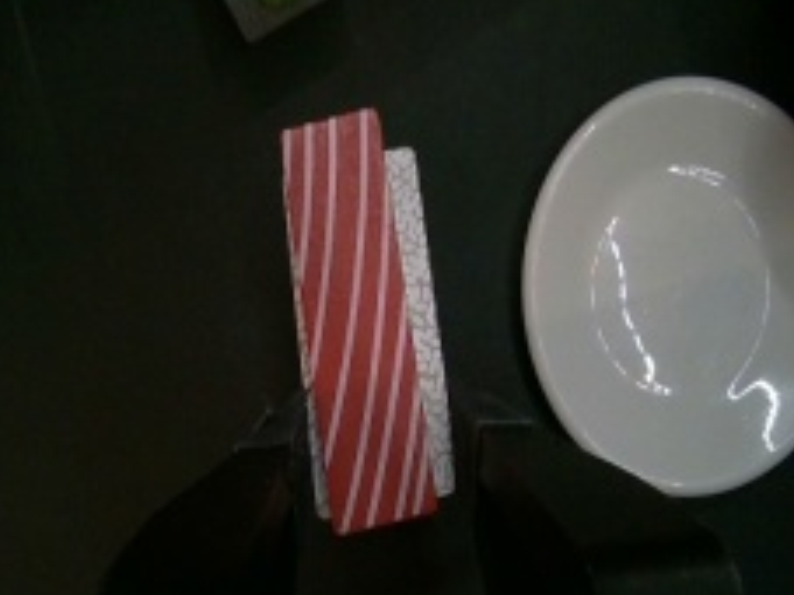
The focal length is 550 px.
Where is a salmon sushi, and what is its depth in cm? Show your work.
Location: (358, 323)
Endpoints: (299, 328), (435, 313)
Size in pixels = √((435 - 299)² + (328 - 313)²) = 137 px
Actual size ≈ 3.4 cm
Depth = focal length · actual size / size in pixels = 550 · 3.4 / 137 = 13.6 cm
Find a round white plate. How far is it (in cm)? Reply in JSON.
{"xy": [680, 274], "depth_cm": 17.2}
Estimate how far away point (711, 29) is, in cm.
17.7
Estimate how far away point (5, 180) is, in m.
0.205
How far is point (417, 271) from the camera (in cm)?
13.8
